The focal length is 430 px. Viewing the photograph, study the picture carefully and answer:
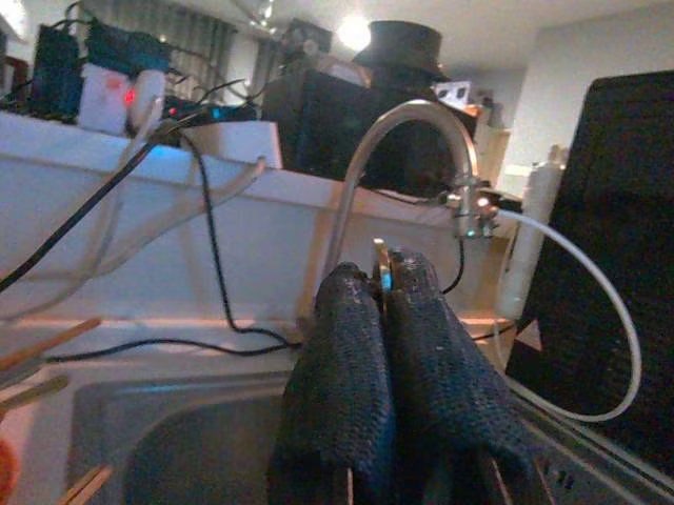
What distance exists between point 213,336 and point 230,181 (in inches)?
7.44

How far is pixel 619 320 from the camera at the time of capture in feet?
1.638

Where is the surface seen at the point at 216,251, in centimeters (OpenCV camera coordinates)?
(-12.1, -0.3, 41.2)

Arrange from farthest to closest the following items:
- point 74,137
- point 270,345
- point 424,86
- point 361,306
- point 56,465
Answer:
point 424,86
point 270,345
point 74,137
point 56,465
point 361,306

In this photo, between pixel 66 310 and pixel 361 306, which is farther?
pixel 66 310

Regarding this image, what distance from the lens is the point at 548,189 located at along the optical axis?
59.9cm

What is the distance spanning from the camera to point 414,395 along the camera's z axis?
0.200 feet

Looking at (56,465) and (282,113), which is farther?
(282,113)

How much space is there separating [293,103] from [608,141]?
1.337 ft

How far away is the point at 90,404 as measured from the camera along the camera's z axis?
378 millimetres

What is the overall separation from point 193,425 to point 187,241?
192mm

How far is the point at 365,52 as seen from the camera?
661 mm

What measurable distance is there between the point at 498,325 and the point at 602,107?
0.376 metres

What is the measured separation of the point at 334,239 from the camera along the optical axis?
508 millimetres

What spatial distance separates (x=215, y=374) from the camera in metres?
0.472

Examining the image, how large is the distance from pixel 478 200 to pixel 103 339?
40.3 centimetres

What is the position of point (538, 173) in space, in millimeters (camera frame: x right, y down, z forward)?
(285, -119, 611)

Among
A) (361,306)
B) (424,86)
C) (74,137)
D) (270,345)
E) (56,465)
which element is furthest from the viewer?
(424,86)

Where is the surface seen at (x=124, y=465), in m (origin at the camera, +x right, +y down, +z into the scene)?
(-0.168, 0.163, 0.328)

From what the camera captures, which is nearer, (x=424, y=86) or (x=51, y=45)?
(x=51, y=45)

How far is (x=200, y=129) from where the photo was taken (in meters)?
0.442

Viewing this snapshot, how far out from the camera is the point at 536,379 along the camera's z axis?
0.591m

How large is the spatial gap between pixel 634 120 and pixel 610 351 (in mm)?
275
